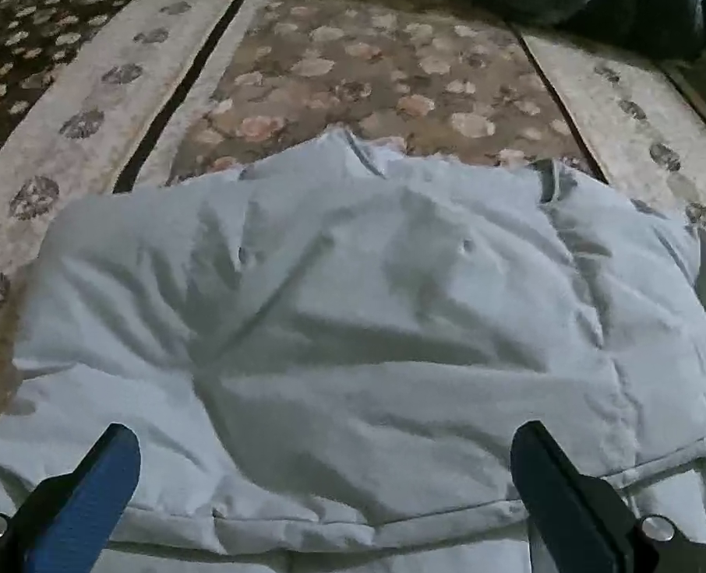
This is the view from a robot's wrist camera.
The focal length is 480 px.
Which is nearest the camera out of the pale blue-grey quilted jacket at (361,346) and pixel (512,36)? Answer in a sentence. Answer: The pale blue-grey quilted jacket at (361,346) is closest.
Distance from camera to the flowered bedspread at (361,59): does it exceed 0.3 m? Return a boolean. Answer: True
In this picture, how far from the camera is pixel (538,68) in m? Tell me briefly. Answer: Approximately 0.565 m.
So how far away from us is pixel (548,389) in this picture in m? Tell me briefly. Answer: Approximately 0.191 m.
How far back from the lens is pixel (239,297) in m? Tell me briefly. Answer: Roughly 0.213 m from the viewpoint.
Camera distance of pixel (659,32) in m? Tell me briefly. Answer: Depth: 0.645 m.
